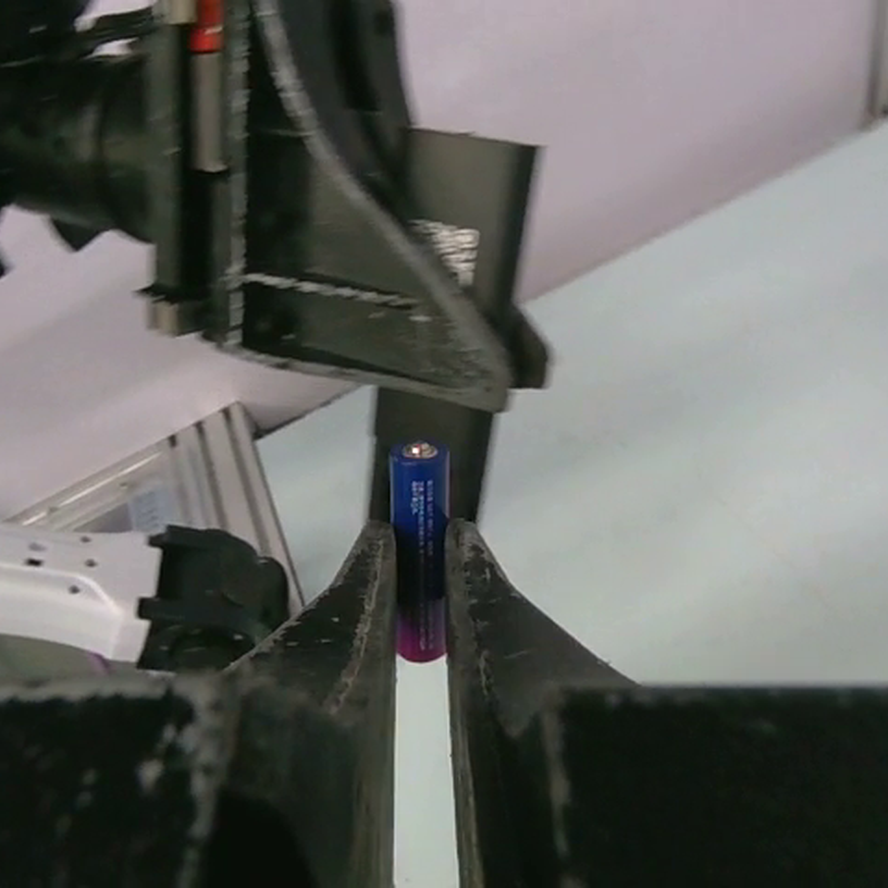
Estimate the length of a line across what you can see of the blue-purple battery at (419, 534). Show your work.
True span ≈ 3.9 cm
Endpoints: (419, 443), (419, 661)
Span in the image = 661 - 443 = 218 px
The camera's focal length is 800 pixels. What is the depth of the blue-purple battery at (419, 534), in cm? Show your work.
Distance from the camera = focal length × true span / span in the image = 800 × 3.9 / 218 = 14.3 cm
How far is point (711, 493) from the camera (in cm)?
56.3
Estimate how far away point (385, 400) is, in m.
0.236
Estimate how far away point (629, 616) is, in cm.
52.3
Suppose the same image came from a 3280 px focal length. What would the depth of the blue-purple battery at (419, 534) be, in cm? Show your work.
Distance from the camera = focal length × true span / span in the image = 3280 × 3.9 / 218 = 58.7 cm
